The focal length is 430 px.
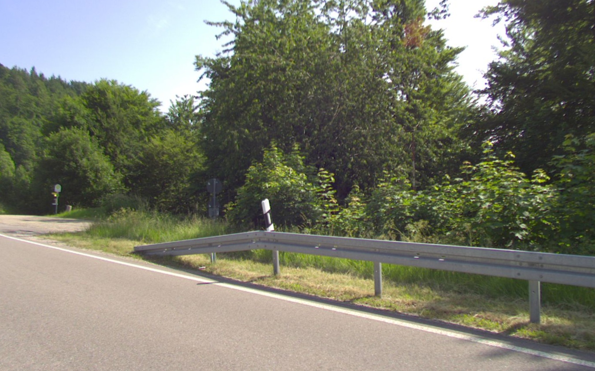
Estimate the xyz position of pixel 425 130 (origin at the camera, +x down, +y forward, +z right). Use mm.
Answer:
(-2852, 22977, 6753)

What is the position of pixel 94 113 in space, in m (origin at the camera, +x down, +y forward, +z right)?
(-8.86, 54.03, -25.66)

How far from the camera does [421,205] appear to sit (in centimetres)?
927

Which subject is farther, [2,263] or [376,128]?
[376,128]

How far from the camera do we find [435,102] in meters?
26.2

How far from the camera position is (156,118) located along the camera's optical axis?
5736 cm

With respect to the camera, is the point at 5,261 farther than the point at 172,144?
No

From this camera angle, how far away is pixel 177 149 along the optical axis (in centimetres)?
5008

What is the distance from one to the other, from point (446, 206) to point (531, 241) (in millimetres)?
1647

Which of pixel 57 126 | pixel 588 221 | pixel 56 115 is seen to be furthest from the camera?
pixel 56 115

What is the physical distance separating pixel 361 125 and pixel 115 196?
101ft

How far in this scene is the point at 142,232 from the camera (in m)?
13.3

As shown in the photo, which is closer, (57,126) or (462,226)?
(462,226)

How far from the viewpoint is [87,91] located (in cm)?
5656

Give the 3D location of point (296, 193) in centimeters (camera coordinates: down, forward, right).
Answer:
(18, 1067, -3)

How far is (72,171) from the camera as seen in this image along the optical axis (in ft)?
137

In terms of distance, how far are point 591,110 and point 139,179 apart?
51.9 m

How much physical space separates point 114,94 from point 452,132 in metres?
43.3

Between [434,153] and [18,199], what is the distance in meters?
54.8

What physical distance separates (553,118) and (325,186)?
11.7 meters

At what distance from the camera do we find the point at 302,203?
35.5 feet

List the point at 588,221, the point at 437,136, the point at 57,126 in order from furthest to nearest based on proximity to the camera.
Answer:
the point at 57,126, the point at 437,136, the point at 588,221

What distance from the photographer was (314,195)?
35.1ft
